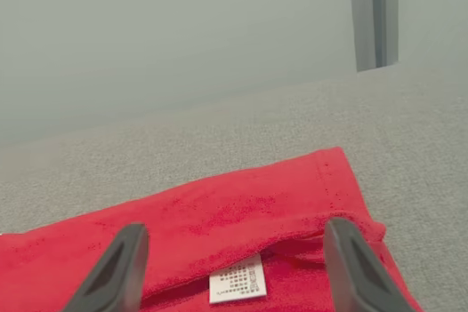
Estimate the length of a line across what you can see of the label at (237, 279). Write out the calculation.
Physical size ≈ 2.5 cm
Opposite edges: (209, 284), (263, 275)
Size in the image = √((263 - 209)² + (284 - 275)²) = 55 px
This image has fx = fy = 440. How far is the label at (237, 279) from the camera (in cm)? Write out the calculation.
Distance = focal length · physical size / size in the image = 440 · 2.5 / 55 = 20.0 cm
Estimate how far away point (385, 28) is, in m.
0.67
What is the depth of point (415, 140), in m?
0.29
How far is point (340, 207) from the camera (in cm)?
21.5
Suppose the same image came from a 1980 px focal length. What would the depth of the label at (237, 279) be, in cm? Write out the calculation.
Distance = focal length · physical size / size in the image = 1980 · 2.5 / 55 = 90.0 cm
